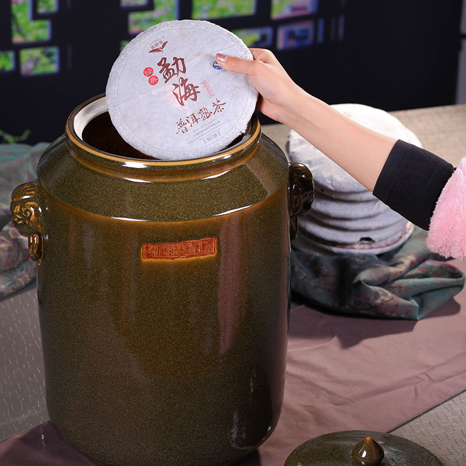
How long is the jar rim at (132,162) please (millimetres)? approximately 234 millimetres
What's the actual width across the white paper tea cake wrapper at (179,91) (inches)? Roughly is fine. approximately 7 inches
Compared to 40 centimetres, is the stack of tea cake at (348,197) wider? nope
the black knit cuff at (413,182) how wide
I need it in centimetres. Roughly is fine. approximately 10 centimetres
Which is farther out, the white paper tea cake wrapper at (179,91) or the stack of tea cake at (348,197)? the stack of tea cake
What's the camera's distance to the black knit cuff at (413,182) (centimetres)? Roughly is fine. approximately 150 centimetres
